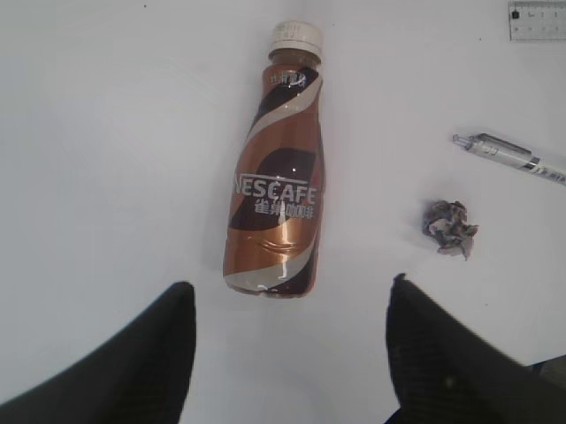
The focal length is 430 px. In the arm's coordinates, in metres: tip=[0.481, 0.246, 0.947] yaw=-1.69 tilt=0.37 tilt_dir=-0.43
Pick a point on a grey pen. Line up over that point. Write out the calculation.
Grey pen: pixel (486, 146)
Spot straight below the gripper: (263, 249)
Error right in the picture ≈ 0.161 m
Error up in the picture ≈ 0.066 m
Picture right, in the arm's axes = (cos(yaw), sin(yaw)) = (cos(-1.69), sin(-1.69)) = (-0.119, -0.993)
Picture up, in the arm's axes = (-sin(yaw), cos(yaw)) = (0.993, -0.119)
Move = error right × picture right + error up × picture up = 0.161 × (-0.119, -0.993) + 0.066 × (0.993, -0.119) = (0.046, -0.168) m
Goal = tip + move = (0.481, 0.246) + (0.046, -0.168) = (0.527, 0.078) m
Length of the move = √(0.046² + (-0.168)²) = 0.174 m
Lined up to begin with (within 0.02 m)? 0.174 ≥ 0.02, so no
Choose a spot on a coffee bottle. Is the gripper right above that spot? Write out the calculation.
Coffee bottle: pixel (276, 209)
Spot straight below the gripper: (263, 249)
Error right in the picture ≈ 0.007 m
Error up in the picture ≈ 0.022 m
Picture right, in the arm's axes = (cos(yaw), sin(yaw)) = (cos(-1.69), sin(-1.69)) = (-0.119, -0.993)
Picture up, in the arm's axes = (-sin(yaw), cos(yaw)) = (0.993, -0.119)
Move = error right × picture right + error up × picture up = 0.007 × (-0.119, -0.993) + 0.022 × (0.993, -0.119) = (0.021, -0.010) m
Goal = tip + move = (0.481, 0.246) + (0.021, -0.010) = (0.502, 0.236) m
Length of the move = √(0.021² + (-0.010)²) = 0.023 m
Lined up (within 0.02 m)? 0.023 ≥ 0.02, so no
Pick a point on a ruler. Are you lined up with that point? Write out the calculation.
Ruler: pixel (535, 21)
Spot straight below the gripper: (263, 249)
Error right in the picture ≈ 0.202 m
Error up in the picture ≈ 0.157 m
Picture right, in the arm's axes = (cos(yaw), sin(yaw)) = (cos(-1.69), sin(-1.69)) = (-0.119, -0.993)
Picture up, in the arm's axes = (-sin(yaw), cos(yaw)) = (0.993, -0.119)
Move = error right × picture right + error up × picture up = 0.202 × (-0.119, -0.993) + 0.157 × (0.993, -0.119) = (0.132, -0.219) m
Goal = tip + move = (0.481, 0.246) + (0.132, -0.219) = (0.613, 0.027) m
Length of the move = √(0.132² + (-0.219)²) = 0.256 m
Lined up (within 0.02 m)? 0.256 ≥ 0.02, so no
